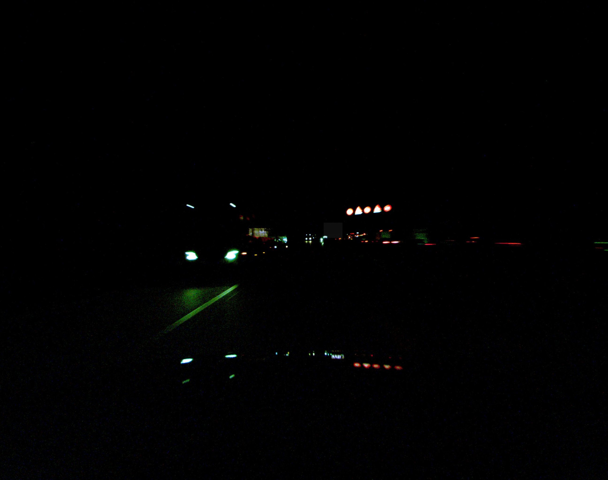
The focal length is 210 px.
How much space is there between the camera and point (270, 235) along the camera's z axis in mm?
16658

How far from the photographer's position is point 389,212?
141ft

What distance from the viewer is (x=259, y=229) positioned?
43.5ft

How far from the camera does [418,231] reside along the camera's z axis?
29325mm

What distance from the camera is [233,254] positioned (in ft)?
31.3

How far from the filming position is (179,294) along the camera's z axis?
7.02m

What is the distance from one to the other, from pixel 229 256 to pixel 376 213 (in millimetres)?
38590

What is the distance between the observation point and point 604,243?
5.58 meters

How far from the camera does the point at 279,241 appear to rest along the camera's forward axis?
71.0 feet

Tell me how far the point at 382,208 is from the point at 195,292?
135ft

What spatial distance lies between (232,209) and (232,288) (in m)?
3.79

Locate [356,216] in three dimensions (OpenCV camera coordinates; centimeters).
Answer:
(1040, -528, 4360)

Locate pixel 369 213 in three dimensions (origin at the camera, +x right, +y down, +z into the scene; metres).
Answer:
(13.12, -5.84, 43.48)

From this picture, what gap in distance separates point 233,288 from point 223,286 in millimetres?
863

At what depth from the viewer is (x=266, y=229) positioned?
600 inches

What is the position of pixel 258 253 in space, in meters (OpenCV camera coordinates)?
(-2.85, 0.70, 13.10)
